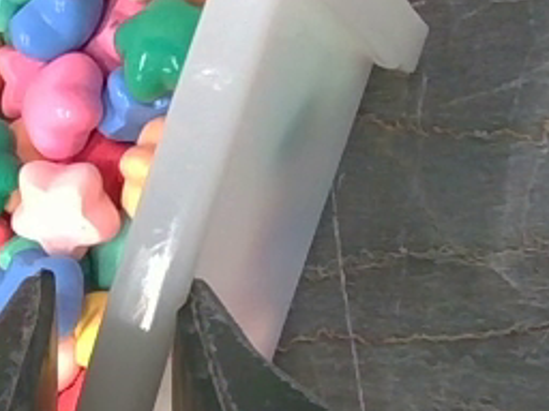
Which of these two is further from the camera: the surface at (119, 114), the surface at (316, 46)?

surface at (119, 114)

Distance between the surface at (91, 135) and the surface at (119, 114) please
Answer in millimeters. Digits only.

10

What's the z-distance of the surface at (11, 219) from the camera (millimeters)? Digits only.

211

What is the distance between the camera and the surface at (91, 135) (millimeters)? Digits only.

201

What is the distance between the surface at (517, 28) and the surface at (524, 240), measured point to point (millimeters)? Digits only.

43

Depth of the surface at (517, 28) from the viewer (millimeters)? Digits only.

194

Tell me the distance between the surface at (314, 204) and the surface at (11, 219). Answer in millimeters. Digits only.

70

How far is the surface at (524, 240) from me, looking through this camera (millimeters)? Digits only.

189

